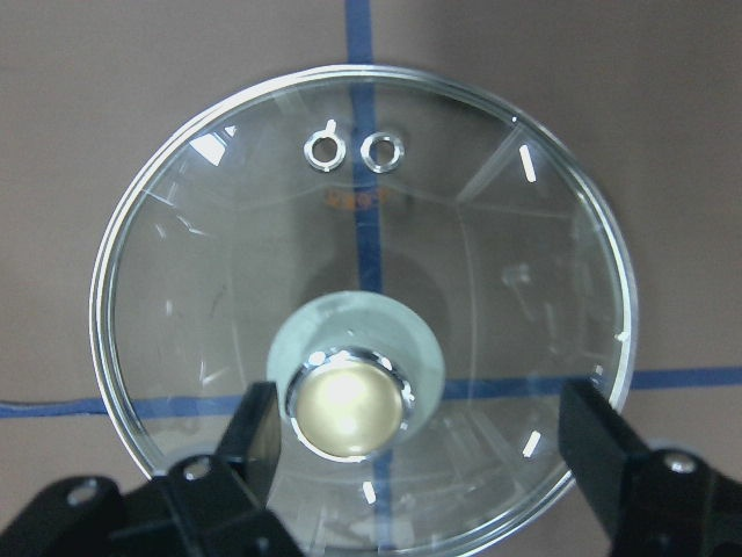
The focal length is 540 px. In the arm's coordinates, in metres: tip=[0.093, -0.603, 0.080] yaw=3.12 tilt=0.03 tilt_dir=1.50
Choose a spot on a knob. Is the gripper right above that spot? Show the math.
Knob: at (347, 402)
Where the gripper would land: (414, 351)
Gap right in the picture ≈ -0.023 m
Gap up in the picture ≈ -0.007 m
Picture right, in the arm's axes = (cos(yaw), sin(yaw)) = (cos(3.12), sin(3.12)) = (-1.000, 0.022)
Picture up, in the arm's axes = (-sin(yaw), cos(yaw)) = (-0.022, -1.000)
Move = gap right * picture right + gap up * picture up = -0.023 * (-1.000, 0.022) + (-0.007) * (-0.022, -1.000) = (0.023, 0.006) m
Goal = tip + move = (0.093, -0.603) + (0.023, 0.006) = (0.116, -0.597) m
Distance to move = sqrt(0.023^2 + 0.006^2) = 0.024 m
Lined up (within 0.02 m)? 0.024 >= 0.02, so no
